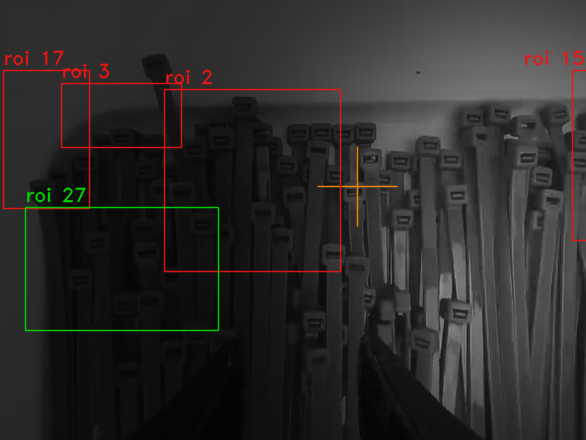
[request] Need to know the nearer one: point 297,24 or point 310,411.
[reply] Point 310,411
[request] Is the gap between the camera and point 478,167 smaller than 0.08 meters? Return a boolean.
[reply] False
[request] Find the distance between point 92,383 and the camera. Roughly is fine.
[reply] 0.13 meters
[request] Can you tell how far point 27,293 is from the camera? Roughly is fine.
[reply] 0.14 meters
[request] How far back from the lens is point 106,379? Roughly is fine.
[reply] 0.13 meters
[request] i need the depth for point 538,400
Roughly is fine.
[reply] 0.14 meters
